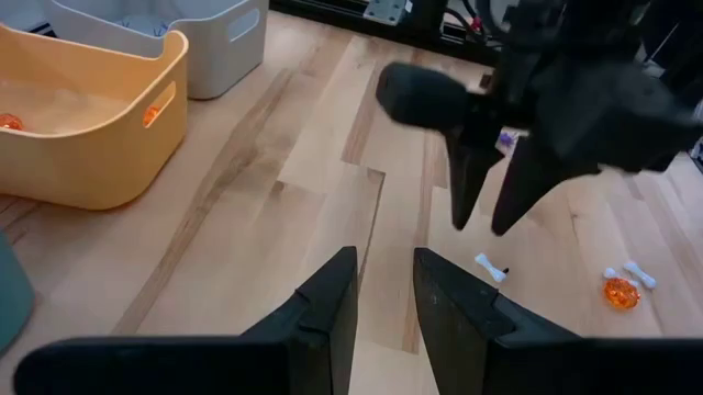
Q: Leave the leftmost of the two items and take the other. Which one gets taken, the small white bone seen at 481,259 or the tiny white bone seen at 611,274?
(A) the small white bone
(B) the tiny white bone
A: (B) the tiny white bone
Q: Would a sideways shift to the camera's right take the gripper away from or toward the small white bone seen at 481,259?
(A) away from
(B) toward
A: (B) toward
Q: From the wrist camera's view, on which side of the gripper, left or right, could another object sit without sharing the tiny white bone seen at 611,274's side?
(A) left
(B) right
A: (A) left
